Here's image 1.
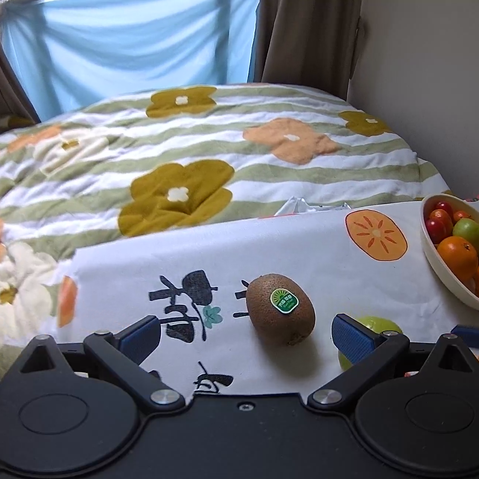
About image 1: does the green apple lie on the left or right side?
Right.
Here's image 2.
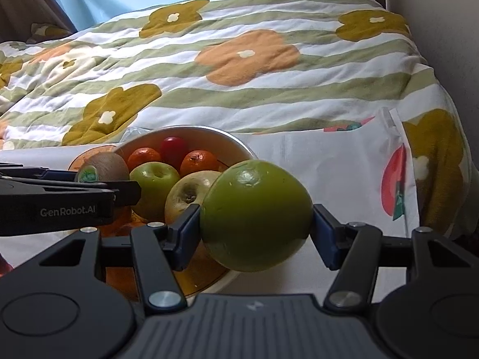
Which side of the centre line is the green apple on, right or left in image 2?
Left.
